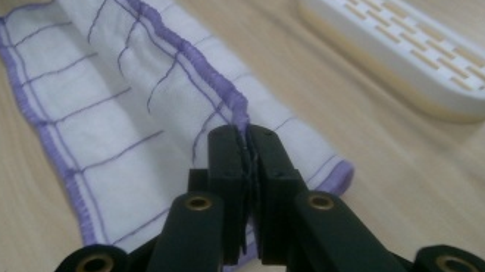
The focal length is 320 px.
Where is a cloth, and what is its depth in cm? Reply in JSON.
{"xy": [128, 81], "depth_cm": 21.1}
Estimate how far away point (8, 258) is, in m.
0.158
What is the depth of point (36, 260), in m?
0.157
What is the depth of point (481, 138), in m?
0.197
